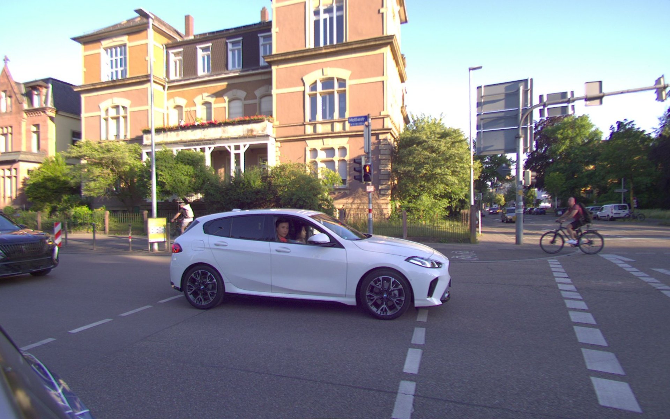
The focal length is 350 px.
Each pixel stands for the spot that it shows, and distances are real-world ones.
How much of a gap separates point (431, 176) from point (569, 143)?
2412 inches

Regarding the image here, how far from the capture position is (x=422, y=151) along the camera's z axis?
59.4 feet

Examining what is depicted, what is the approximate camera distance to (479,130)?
1476 centimetres

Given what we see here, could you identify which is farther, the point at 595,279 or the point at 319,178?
the point at 319,178

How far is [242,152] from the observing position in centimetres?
2224

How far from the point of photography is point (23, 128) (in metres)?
31.3

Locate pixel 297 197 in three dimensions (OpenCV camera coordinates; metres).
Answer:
(-1.44, -0.48, 15.73)

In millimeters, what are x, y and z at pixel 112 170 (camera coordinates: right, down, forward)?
(-14760, -2508, 23680)

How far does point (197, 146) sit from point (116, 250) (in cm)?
1115

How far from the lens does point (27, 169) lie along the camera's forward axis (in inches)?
1151

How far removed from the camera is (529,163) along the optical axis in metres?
73.3

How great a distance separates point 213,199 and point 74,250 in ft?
21.9

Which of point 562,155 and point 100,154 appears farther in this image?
point 562,155

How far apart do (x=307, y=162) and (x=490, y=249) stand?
12206 mm

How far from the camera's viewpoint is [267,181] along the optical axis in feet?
59.6

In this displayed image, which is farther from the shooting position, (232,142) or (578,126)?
(578,126)

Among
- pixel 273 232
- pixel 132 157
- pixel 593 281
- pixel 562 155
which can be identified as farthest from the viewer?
pixel 562 155

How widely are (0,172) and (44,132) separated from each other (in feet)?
15.2

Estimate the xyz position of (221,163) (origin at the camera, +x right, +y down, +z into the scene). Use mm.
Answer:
(-7816, -3086, 25008)

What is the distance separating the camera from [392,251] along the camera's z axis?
455 centimetres

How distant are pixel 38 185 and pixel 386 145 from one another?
2689cm

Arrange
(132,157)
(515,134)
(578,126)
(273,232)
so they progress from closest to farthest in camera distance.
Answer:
(273,232) < (515,134) < (132,157) < (578,126)

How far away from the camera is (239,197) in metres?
18.4
